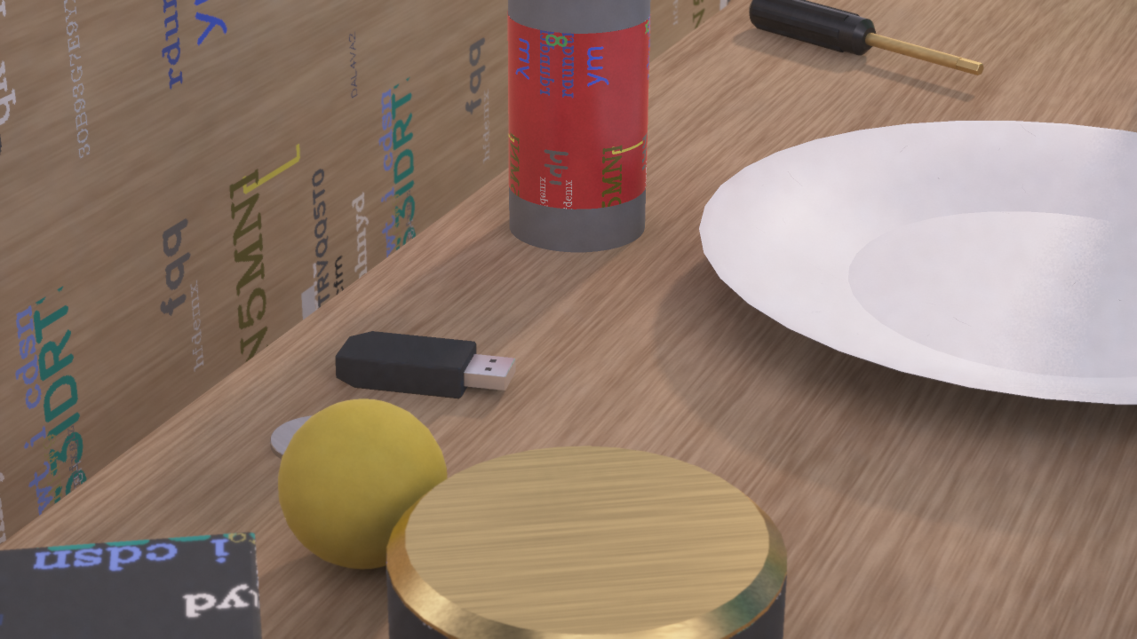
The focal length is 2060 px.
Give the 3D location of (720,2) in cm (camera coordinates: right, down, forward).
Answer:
(11.6, -24.3, 157.2)

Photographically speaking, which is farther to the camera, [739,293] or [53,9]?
[53,9]

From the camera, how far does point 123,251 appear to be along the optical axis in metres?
0.904

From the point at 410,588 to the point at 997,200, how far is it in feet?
1.101

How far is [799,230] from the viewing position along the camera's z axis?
65.2 centimetres

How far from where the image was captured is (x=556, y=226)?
2.161ft

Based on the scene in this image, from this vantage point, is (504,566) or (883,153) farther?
(883,153)

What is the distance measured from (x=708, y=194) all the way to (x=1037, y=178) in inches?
4.37

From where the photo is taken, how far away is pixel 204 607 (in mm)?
359

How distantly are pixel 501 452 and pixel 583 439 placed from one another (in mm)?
23

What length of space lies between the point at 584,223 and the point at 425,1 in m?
0.495

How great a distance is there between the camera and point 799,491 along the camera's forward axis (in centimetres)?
52.3

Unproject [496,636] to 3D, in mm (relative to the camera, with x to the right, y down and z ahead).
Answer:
(-14, 62, 404)

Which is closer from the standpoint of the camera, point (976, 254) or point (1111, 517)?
point (1111, 517)

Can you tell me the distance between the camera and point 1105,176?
0.694 meters

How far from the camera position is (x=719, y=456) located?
0.539 metres

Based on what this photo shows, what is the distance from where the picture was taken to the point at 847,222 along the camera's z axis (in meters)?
0.666
